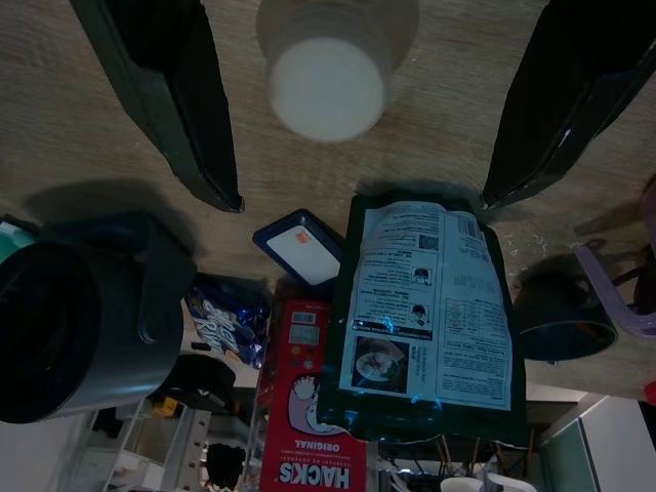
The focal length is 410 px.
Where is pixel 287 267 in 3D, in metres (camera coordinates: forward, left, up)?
(0.427, 0.044, -0.013)

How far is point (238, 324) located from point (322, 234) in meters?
0.172

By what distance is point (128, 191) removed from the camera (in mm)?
365

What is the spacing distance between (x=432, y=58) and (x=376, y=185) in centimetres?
11.7

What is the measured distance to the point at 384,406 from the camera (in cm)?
27.4

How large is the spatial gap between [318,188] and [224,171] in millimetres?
250

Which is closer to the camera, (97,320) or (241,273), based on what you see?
(97,320)

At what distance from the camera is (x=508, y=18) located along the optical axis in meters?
0.209

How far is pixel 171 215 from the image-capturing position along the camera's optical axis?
39.2cm

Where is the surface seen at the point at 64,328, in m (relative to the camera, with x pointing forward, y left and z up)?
(0.337, 0.221, -0.062)

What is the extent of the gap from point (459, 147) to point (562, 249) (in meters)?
0.170

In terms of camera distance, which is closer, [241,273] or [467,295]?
[467,295]

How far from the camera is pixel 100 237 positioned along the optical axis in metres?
0.378

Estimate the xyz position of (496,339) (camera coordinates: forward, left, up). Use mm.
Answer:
(298, -122, -62)

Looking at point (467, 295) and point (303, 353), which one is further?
point (303, 353)

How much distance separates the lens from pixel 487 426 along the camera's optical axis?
0.282 metres

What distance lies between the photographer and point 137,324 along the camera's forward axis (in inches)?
13.60

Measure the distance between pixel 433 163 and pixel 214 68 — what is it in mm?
246

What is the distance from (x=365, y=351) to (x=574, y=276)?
0.799 feet

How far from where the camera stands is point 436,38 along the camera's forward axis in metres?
0.220

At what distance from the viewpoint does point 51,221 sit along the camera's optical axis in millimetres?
419
